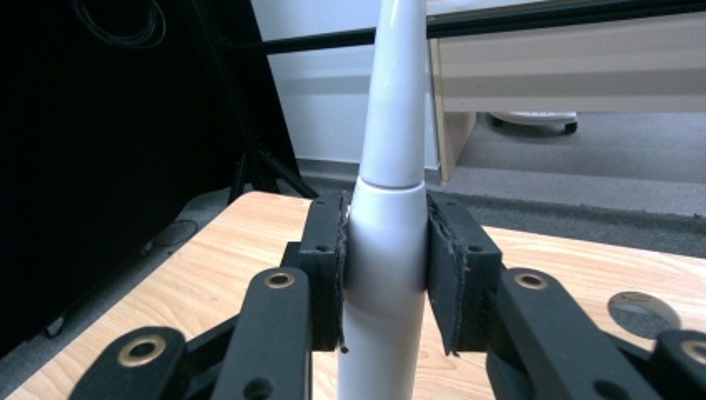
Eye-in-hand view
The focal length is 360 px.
- How far away does the spot at pixel (550, 199) sit from the point where this was shot?
- 1.307 metres
- Which would the camera see as farther away: the spot at pixel (169, 284) or the spot at pixel (565, 274)?
- The spot at pixel (169, 284)
- How long would a straight line from the spot at pixel (530, 82) to the spot at pixel (169, 284) be?
- 1.140 metres
- Estimate depth: the spot at pixel (95, 35).
- 1.092 metres
